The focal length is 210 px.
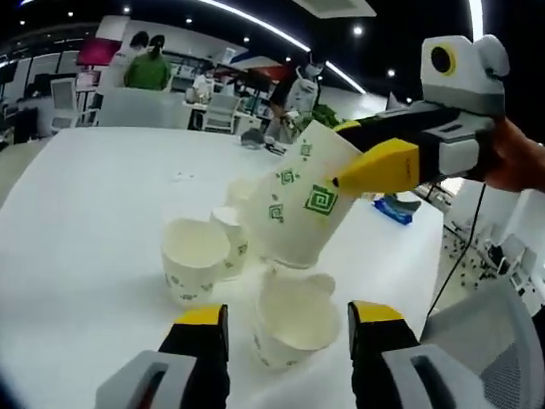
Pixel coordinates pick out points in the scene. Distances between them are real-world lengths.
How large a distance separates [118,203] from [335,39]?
4.59 m

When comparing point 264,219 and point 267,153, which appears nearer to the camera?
point 264,219

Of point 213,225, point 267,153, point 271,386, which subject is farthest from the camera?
point 267,153

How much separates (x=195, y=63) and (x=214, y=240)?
5.40 meters

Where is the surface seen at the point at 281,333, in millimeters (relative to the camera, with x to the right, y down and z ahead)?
(5, 94, 134)

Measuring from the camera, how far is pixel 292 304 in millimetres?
162

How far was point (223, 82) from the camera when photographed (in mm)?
4412

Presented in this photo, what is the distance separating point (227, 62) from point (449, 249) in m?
6.64

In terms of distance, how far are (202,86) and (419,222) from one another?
162.95 inches

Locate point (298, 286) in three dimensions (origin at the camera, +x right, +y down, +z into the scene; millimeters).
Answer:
(23, 73, 178)

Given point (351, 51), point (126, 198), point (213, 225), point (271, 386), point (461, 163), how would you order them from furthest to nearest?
point (351, 51) → point (126, 198) → point (213, 225) → point (271, 386) → point (461, 163)

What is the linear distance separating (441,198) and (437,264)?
121.81 inches

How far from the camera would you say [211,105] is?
2.71 metres

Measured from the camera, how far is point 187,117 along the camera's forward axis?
2505 millimetres

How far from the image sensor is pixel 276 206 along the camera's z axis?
0.414 feet

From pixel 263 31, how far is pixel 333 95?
8.550ft

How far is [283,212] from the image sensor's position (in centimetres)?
12.4

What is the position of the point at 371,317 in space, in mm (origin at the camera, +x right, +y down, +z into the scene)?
(44, 51, 78)

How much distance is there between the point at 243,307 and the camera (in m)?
0.24

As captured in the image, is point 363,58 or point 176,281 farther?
point 363,58

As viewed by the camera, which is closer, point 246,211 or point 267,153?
point 246,211

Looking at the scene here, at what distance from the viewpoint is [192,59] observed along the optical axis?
3.88 m

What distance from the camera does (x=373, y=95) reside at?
177.15 inches
